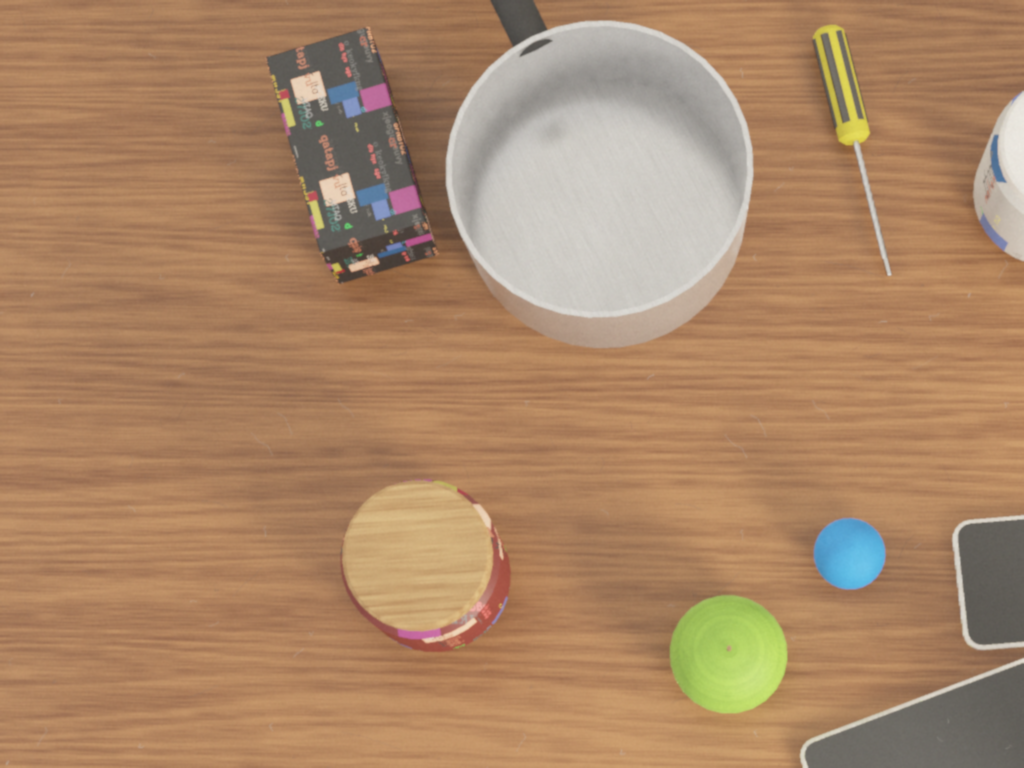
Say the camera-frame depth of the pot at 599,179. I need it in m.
1.51m
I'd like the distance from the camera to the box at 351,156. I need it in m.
1.45m
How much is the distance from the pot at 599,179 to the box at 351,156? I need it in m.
0.16m
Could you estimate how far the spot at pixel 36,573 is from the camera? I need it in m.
1.49m
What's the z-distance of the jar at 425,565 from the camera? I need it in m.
1.37m
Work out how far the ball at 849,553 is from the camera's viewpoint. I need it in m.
1.42m
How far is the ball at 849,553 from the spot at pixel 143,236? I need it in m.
0.46m
